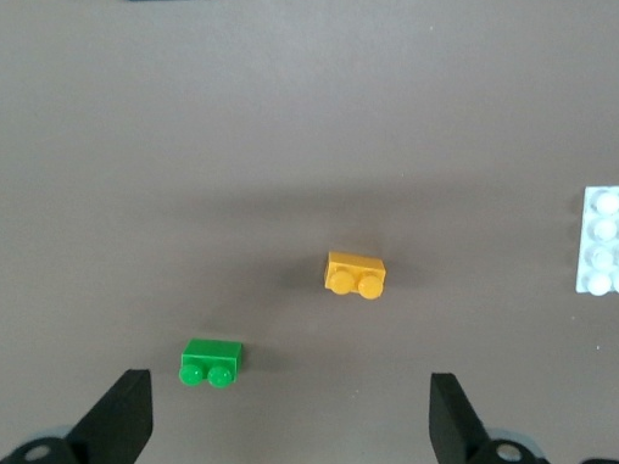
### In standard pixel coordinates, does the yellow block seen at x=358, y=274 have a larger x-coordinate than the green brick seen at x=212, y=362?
yes

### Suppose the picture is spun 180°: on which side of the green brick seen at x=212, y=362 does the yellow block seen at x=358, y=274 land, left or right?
left

